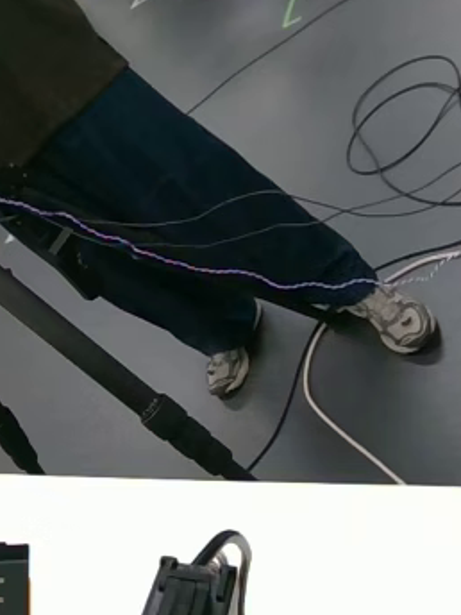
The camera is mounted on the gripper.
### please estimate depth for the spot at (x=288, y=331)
1.77 m

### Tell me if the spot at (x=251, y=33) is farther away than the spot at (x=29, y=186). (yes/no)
Yes

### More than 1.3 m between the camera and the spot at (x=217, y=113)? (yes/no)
Yes

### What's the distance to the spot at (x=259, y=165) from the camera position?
2.29 m

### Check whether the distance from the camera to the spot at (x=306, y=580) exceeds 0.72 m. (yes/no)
No

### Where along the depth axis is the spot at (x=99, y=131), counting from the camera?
1.23 m

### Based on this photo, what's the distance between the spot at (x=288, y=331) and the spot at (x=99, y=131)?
0.75 m

